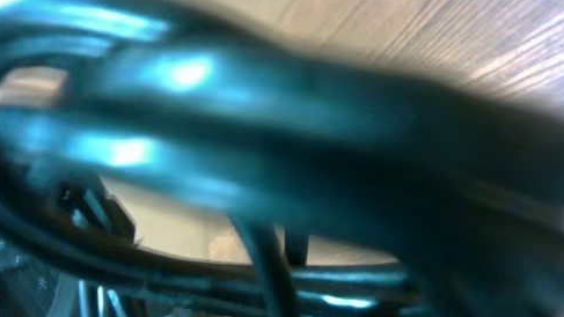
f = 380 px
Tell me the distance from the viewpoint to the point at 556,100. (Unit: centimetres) 33.0
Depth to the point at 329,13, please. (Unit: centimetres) 64.4
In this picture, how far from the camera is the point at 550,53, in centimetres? 33.8
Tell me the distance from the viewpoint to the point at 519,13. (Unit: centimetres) 36.5
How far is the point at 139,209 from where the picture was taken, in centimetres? 102.6
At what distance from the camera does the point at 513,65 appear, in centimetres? 36.5
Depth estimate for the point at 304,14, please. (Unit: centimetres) 71.7
